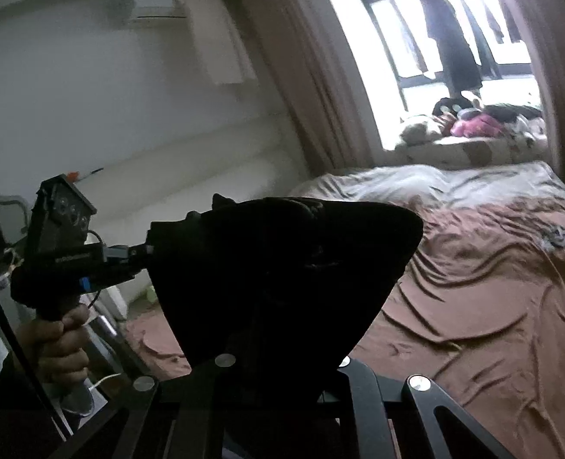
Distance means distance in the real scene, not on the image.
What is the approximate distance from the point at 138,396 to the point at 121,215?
1.209 metres

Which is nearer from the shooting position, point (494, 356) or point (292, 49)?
point (494, 356)

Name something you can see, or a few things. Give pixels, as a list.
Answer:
- dark garment (280, 279)

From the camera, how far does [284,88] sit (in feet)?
5.675

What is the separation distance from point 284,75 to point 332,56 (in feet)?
1.183

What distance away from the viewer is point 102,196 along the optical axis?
1015 millimetres

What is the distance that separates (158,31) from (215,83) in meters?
0.527

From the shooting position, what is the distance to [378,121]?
1622 mm

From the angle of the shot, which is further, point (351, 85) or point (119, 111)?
point (351, 85)

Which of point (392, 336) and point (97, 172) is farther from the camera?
point (97, 172)

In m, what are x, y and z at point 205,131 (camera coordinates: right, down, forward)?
(-0.428, -0.554, 1.452)

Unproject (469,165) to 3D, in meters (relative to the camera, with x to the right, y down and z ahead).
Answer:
(1.109, -0.401, 1.344)

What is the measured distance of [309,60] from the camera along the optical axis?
155.8 centimetres

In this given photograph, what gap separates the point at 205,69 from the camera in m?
1.439

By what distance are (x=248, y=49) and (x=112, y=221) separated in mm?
1471

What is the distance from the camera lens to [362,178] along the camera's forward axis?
1.408 metres

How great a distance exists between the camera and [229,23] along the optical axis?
1528mm

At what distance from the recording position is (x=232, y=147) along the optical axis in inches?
61.94
